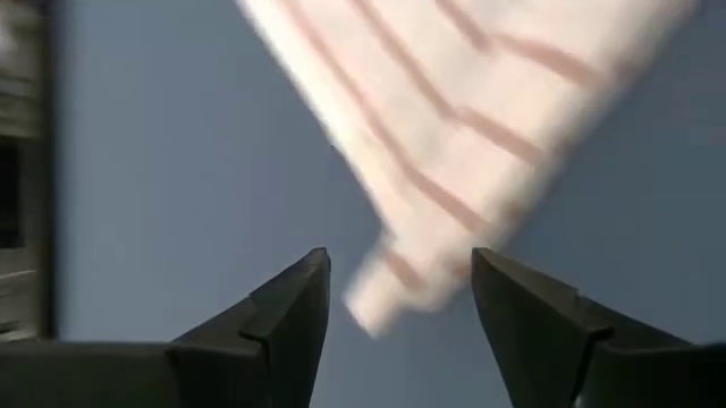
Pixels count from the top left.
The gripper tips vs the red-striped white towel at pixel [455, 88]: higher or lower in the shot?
lower
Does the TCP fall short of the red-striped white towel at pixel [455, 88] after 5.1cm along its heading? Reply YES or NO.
YES
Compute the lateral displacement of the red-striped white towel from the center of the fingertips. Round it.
right: 3cm
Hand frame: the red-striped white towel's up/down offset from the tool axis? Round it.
up: 5cm
